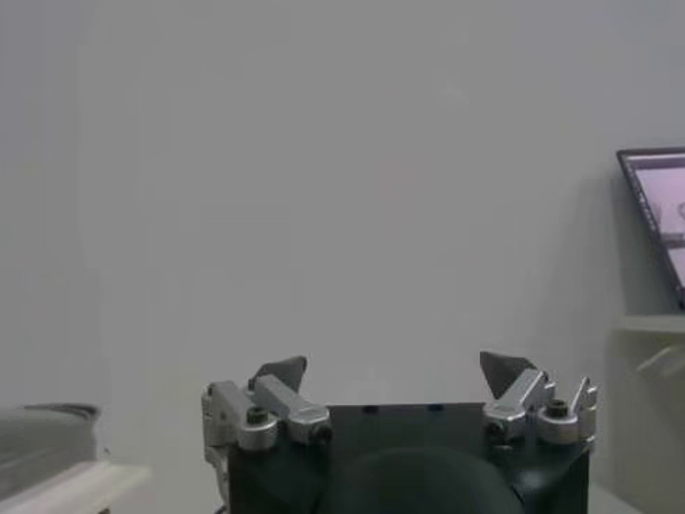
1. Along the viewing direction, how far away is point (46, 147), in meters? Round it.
0.63 m
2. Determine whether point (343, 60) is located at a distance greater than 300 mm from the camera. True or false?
True
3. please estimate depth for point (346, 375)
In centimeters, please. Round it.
64 cm
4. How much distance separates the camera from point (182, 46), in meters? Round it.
0.66 m
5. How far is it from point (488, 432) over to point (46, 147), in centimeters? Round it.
68 cm
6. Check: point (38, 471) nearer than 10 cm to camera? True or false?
False
